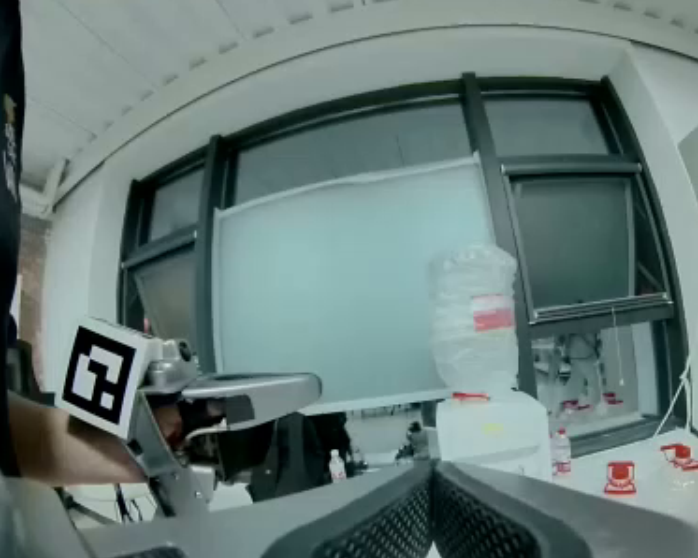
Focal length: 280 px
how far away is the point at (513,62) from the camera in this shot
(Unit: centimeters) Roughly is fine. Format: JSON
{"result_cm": 138}

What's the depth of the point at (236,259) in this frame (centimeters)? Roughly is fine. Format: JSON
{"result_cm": 188}

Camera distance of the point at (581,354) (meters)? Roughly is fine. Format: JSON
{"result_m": 1.39}

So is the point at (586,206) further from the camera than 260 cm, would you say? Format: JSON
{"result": false}

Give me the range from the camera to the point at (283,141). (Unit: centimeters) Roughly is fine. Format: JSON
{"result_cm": 206}

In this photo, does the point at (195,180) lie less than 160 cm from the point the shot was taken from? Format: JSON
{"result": false}

